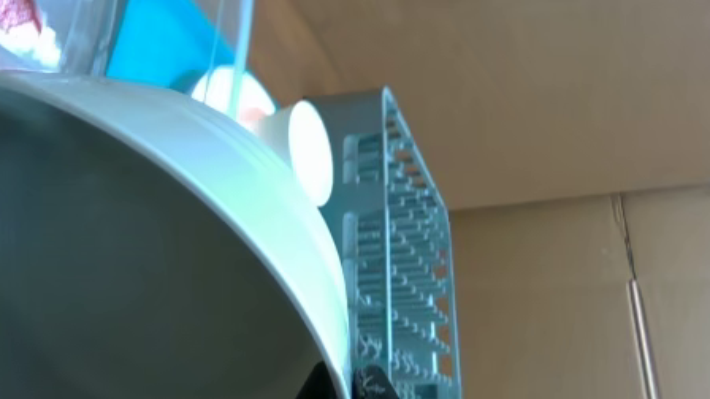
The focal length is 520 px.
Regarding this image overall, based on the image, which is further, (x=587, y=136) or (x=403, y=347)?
(x=587, y=136)

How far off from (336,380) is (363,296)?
1.518ft

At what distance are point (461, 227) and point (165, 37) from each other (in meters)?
1.01

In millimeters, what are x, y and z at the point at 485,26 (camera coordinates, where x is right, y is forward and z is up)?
(176, 697, 234)

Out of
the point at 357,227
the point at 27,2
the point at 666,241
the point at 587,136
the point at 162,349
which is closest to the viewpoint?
the point at 162,349

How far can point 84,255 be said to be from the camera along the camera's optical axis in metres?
0.14

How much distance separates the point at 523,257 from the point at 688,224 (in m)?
0.36

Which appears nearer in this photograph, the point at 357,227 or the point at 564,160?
the point at 357,227

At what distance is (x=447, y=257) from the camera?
1.02 metres

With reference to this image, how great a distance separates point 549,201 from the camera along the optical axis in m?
1.25

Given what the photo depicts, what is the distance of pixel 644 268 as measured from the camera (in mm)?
1128

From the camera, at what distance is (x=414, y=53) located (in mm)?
751

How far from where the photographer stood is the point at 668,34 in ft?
2.30

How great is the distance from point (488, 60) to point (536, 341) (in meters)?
0.69

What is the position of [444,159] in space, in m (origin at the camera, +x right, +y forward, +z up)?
(0.179, 1.035, 0.081)

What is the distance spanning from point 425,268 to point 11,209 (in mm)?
702

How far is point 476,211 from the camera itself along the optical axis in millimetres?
1295

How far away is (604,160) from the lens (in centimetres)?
102.8

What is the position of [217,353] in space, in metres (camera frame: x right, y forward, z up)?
(-0.038, 0.141, -0.043)

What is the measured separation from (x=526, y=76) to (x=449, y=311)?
445 millimetres

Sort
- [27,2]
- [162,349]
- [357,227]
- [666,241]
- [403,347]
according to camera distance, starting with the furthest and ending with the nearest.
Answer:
[666,241], [403,347], [357,227], [27,2], [162,349]

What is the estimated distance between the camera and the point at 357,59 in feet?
2.51

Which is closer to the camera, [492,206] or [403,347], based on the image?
[403,347]
